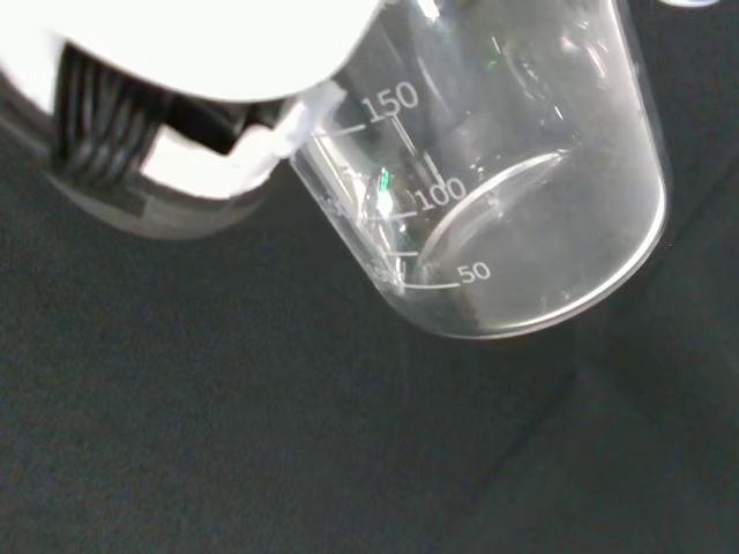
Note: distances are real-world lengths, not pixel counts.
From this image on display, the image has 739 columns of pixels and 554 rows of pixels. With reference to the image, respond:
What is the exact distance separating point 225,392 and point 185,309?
1.44 inches

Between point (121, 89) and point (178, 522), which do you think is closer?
point (121, 89)

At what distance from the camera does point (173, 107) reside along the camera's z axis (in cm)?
13.7

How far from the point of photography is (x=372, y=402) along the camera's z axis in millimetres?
297

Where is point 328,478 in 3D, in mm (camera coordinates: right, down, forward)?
(-19, 84, 294)

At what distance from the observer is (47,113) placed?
0.131 meters

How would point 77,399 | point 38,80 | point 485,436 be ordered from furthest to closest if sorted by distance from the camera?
point 485,436, point 77,399, point 38,80

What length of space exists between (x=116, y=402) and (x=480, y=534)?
0.600ft

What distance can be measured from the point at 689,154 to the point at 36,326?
0.301 m

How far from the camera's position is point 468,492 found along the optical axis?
328 millimetres

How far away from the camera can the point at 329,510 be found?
29.7 centimetres

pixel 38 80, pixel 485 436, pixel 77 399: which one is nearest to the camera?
pixel 38 80

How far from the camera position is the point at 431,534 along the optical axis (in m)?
0.323

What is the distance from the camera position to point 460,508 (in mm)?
328

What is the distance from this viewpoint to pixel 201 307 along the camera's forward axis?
25.8 cm

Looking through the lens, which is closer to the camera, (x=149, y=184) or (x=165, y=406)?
(x=149, y=184)

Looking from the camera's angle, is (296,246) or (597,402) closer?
(296,246)

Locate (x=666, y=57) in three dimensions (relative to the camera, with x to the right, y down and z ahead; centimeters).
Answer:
(13.7, -10.3, 33.2)

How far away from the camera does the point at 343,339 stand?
0.939 feet

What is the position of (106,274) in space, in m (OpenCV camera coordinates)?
(-0.091, -0.001, 0.242)

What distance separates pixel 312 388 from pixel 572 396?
137mm

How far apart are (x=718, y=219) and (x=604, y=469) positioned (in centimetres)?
14.2

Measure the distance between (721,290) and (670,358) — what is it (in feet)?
0.154
